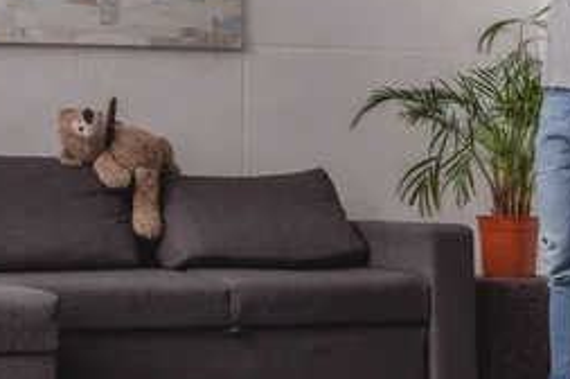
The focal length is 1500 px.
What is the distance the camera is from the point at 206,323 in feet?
14.2

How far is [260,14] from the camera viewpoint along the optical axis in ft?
17.8

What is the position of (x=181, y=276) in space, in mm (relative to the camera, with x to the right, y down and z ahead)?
(-311, 260, 4488)

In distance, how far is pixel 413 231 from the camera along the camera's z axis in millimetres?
4704

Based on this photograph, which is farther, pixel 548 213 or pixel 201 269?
pixel 201 269

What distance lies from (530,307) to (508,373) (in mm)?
226

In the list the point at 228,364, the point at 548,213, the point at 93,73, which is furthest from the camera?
the point at 93,73

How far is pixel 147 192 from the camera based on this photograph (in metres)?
4.84

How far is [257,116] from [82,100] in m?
0.66

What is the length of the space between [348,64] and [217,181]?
0.83m

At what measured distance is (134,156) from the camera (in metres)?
4.87

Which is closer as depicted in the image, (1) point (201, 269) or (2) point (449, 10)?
(1) point (201, 269)

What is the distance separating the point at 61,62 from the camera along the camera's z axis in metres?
5.16

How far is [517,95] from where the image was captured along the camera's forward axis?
533 centimetres

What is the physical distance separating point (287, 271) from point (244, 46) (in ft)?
3.53

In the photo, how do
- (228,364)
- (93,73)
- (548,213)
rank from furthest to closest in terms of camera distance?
(93,73) > (228,364) > (548,213)

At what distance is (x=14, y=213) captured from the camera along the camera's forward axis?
465 centimetres

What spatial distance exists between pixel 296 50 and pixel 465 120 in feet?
2.36

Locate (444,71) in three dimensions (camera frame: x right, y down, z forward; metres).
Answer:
(0.60, -0.45, 5.69)

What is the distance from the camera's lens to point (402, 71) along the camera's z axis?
221 inches

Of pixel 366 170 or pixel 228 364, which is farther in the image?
pixel 366 170

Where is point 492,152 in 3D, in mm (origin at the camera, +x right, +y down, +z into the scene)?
(740, -134, 5395)

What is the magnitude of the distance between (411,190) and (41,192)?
1.51m
